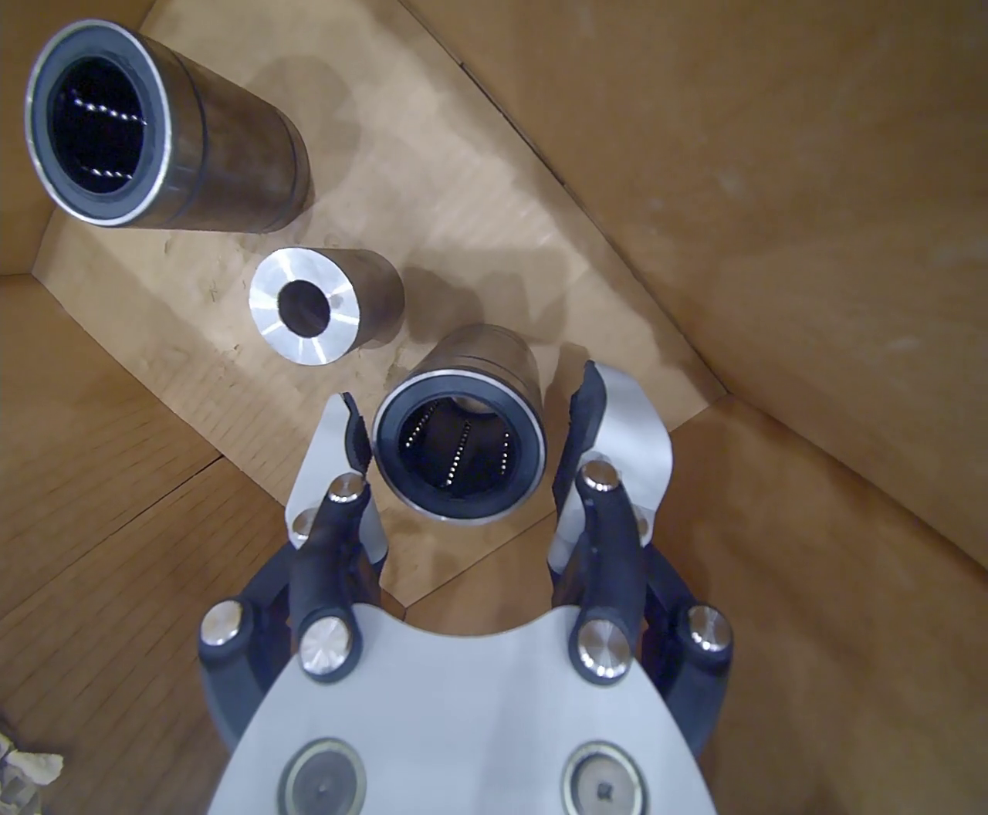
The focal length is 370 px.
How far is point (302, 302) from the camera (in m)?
0.123
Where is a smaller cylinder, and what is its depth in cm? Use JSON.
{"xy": [317, 304], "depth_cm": 12.7}
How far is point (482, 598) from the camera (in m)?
0.182
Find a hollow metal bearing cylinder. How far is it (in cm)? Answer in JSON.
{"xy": [190, 160], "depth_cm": 9.3}
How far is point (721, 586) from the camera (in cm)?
10.1
